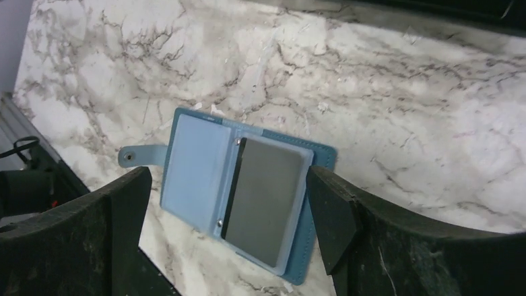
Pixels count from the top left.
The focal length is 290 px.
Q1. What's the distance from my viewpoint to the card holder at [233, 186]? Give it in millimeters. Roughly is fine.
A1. 236 millimeters.

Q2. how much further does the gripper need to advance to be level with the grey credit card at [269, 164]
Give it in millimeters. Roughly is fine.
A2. 41 millimeters.

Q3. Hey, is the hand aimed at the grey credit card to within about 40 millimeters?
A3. No.

